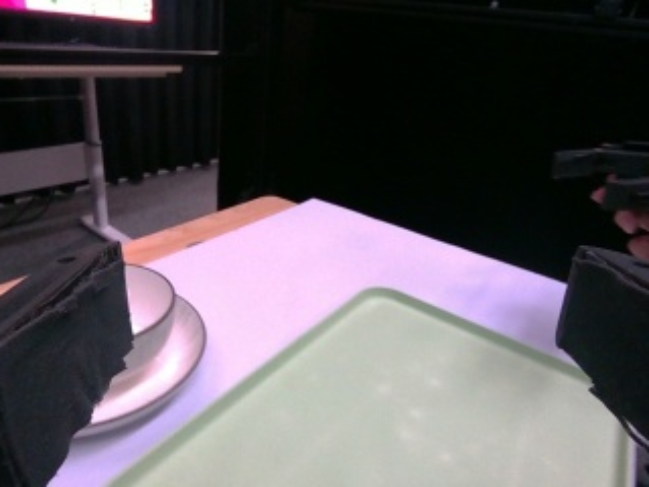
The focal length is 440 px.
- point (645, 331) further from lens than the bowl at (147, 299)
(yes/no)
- No
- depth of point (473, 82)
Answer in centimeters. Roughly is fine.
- About 122 centimeters
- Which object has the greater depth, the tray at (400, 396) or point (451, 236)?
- Point (451, 236)
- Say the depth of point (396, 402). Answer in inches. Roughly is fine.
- About 14 inches
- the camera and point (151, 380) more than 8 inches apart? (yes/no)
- Yes
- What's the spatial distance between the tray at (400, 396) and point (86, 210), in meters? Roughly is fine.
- About 2.07 meters
